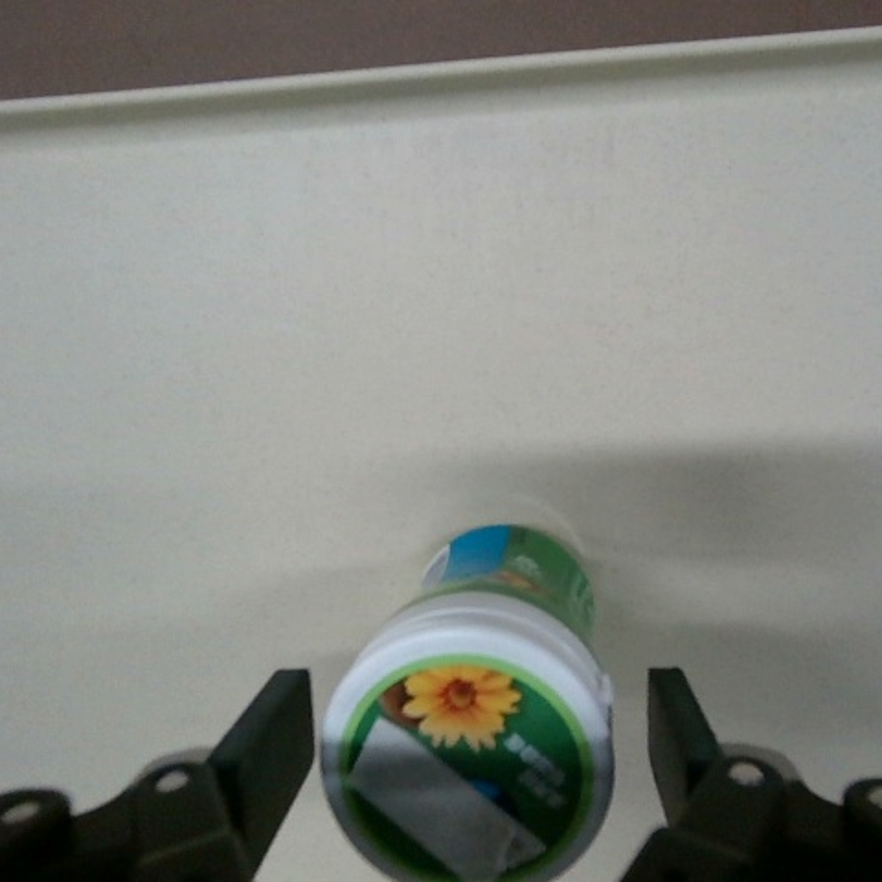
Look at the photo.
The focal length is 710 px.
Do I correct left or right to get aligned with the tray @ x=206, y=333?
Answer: left
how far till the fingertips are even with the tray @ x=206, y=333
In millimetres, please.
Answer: 61 mm
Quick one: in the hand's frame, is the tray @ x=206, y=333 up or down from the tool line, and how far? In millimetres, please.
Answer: up by 78 mm
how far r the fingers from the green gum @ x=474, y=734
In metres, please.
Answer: 0.032 m
